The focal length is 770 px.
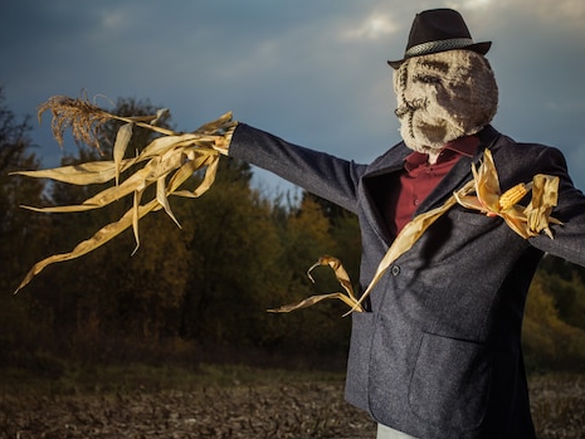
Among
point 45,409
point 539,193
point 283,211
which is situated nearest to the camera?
point 539,193

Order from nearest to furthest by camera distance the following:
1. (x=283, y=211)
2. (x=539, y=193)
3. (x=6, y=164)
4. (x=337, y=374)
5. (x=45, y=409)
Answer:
(x=539, y=193) < (x=45, y=409) < (x=6, y=164) < (x=337, y=374) < (x=283, y=211)

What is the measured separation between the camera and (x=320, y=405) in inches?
403

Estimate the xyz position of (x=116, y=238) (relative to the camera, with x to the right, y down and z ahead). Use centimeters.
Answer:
(-442, 47, 1938)

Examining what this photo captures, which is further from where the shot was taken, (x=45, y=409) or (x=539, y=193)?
(x=45, y=409)

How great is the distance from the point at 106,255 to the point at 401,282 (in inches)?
686

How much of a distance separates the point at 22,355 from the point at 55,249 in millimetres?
2899

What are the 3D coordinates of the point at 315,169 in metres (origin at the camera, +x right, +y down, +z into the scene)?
(0.09, -0.19, 2.96)

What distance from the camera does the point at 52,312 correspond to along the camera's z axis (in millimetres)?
17241

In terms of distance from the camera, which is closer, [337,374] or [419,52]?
[419,52]

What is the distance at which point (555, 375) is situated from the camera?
20710 mm

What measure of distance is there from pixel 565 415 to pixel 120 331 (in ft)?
38.4

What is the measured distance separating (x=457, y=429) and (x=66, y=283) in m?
17.3

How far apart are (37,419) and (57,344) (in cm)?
833

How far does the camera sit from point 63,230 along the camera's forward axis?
18124 mm

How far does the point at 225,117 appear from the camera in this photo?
312cm

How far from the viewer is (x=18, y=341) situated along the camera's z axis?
1577cm

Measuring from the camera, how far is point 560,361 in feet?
78.1

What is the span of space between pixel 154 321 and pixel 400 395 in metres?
18.4

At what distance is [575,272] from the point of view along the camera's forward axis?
130ft

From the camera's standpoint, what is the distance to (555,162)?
97.0 inches

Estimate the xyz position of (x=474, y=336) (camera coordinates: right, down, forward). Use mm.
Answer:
(568, 364, 2414)

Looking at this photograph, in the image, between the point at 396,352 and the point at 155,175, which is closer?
the point at 396,352
